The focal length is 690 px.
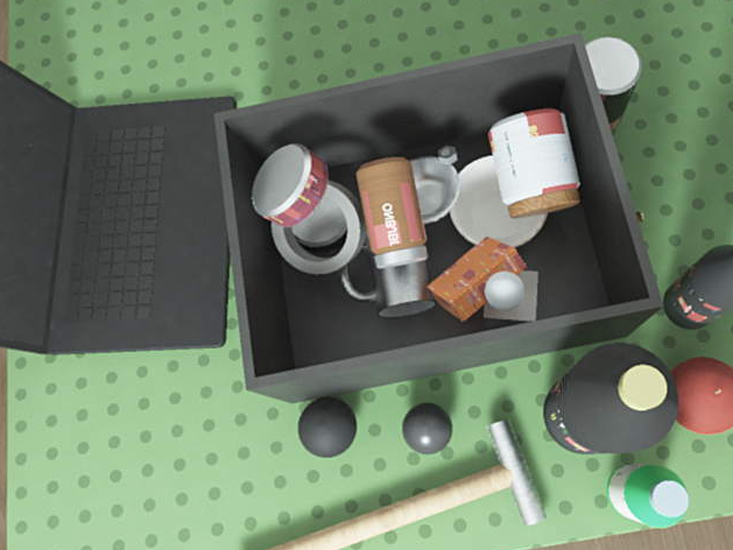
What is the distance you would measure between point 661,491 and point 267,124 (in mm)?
542

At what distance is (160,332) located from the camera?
0.867 metres

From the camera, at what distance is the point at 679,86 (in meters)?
0.854

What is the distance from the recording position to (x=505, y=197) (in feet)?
2.439

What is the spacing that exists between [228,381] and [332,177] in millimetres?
286

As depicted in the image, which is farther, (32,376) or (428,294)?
(32,376)

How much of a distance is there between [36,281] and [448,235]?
51.1 cm

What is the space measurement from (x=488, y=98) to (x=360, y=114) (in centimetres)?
15.1

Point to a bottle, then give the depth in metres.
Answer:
(612, 402), 0.508 metres

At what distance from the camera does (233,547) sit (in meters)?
0.799

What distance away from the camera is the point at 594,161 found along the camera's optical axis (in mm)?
724

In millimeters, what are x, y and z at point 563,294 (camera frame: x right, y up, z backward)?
(234, -23, -808)

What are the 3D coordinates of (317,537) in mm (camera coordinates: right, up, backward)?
(-53, -286, -764)

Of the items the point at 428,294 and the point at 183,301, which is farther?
the point at 183,301

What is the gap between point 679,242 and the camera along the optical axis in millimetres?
804

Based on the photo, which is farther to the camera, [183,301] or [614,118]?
[183,301]

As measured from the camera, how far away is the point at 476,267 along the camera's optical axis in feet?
2.393

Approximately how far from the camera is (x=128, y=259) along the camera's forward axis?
89.8cm

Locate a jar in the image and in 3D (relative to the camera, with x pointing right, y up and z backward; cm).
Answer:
[535,163], at (17.7, 11.6, -71.1)
